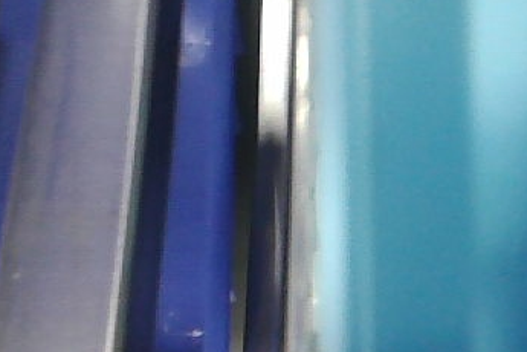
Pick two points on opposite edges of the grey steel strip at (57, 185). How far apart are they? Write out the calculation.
Real size ≈ 3.5 cm
Endpoints: (12, 178), (134, 198)
Size in the image = √((134 − 12)² + (198 − 178)²) = 124 px
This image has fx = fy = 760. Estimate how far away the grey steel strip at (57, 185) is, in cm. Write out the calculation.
Distance from the camera = focal length × real size ÷ size in the image = 760 × 3.5 ÷ 124 = 21.5 cm
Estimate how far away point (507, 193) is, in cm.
22.5
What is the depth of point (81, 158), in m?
0.228
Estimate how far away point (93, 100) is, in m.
0.235
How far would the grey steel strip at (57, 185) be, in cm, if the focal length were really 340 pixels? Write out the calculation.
Distance from the camera = focal length × real size ÷ size in the image = 340 × 3.5 ÷ 124 = 9.6 cm
